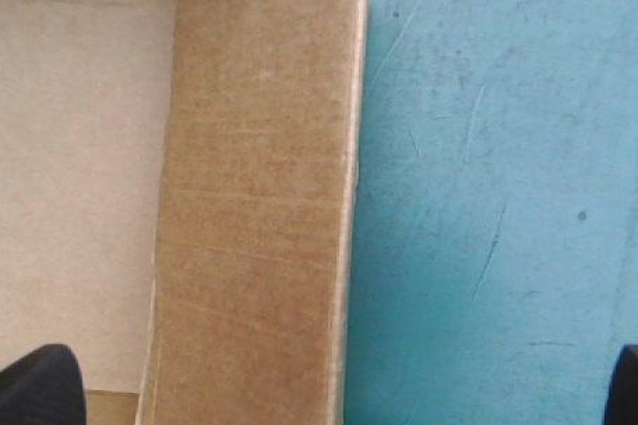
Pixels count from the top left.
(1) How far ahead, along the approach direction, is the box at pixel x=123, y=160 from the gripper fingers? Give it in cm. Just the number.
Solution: 18.9
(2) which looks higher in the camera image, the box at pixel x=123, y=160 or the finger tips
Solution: the box at pixel x=123, y=160
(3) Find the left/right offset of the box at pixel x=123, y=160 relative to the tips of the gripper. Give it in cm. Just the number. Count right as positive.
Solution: -9.5
